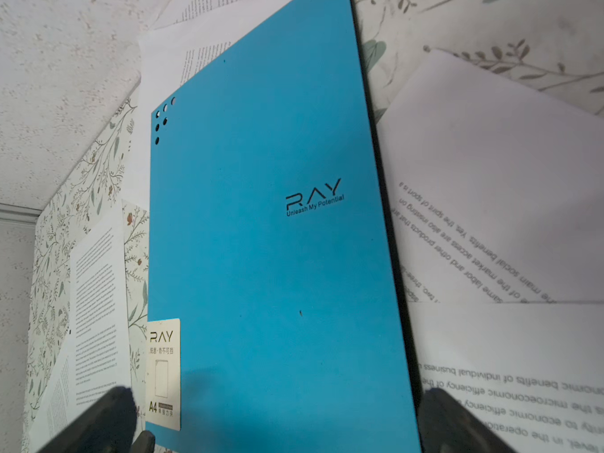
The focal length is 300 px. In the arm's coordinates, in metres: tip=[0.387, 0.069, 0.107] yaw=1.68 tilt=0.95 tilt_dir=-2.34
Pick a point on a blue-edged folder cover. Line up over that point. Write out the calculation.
Blue-edged folder cover: at (271, 270)
Going straight down, the gripper lands at: (380, 365)
Gap right in the image ≈ -0.070 m
Gap up in the image ≈ 0.050 m
Image right, in the arm's axes = (cos(yaw), sin(yaw)) = (cos(1.68), sin(1.68)) = (-0.109, 0.994)
Image up, in the arm's axes = (-sin(yaw), cos(yaw)) = (-0.994, -0.109)
Move = gap right × image right + gap up × image up = -0.070 × (-0.109, 0.994) + 0.050 × (-0.994, -0.109) = (-0.042, -0.075) m
New position = tip + move = (0.387, 0.069) + (-0.042, -0.075) = (0.345, -0.006) m
Distance to move = √((-0.042)² + (-0.075)²) = 0.086 m
Lined up before the move (within 0.02 m)? 0.086 ≥ 0.02, so no
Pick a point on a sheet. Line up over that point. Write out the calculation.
Sheet: at (98, 281)
Going straight down, the gripper lands at: (380, 365)
Gap right in the image ≈ -0.415 m
Gap up in the image ≈ 0.058 m
Image right, in the arm's axes = (cos(yaw), sin(yaw)) = (cos(1.68), sin(1.68)) = (-0.109, 0.994)
Image up, in the arm's axes = (-sin(yaw), cos(yaw)) = (-0.994, -0.109)
Move = gap right × image right + gap up × image up = -0.415 × (-0.109, 0.994) + 0.058 × (-0.994, -0.109) = (-0.012, -0.419) m
New position = tip + move = (0.387, 0.069) + (-0.012, -0.419) = (0.375, -0.350) m
Distance to move = √((-0.012)² + (-0.419)²) = 0.419 m
Lined up before the move (within 0.02 m)? 0.419 ≥ 0.02, so no
